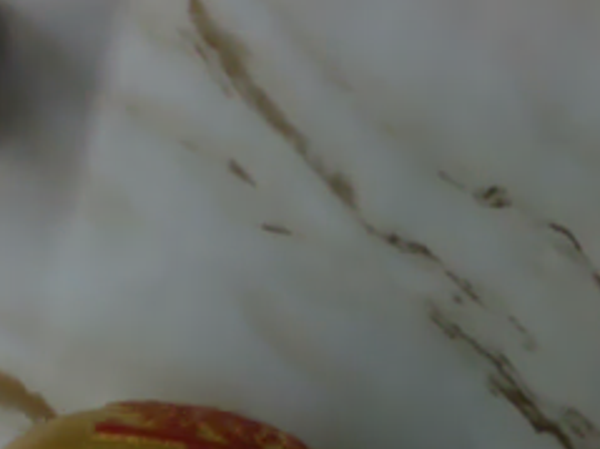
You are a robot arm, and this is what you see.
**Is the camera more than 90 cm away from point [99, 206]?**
no

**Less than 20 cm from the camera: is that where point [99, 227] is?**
no

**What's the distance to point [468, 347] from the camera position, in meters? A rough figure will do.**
0.40 m

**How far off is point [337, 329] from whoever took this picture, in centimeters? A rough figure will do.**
40 cm

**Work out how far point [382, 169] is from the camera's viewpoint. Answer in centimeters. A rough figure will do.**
40 cm

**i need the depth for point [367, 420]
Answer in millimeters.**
398 mm

